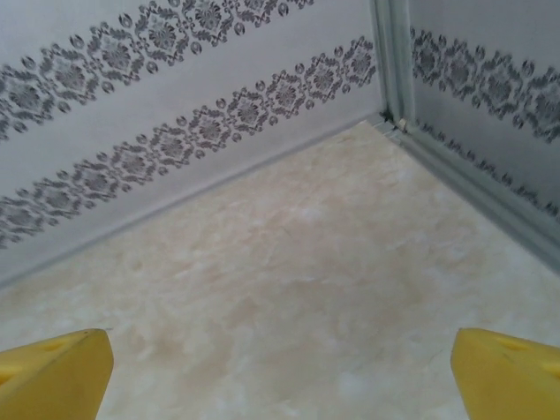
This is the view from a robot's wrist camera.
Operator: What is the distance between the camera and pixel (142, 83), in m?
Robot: 0.434 meters
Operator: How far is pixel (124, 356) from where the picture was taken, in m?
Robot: 0.347 meters
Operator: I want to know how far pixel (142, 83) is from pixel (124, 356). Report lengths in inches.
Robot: 12.6 inches
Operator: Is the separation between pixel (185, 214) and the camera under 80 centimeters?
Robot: yes
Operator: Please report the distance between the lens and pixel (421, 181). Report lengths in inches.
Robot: 15.6 inches
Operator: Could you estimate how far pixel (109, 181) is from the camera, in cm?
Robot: 49.3 centimeters
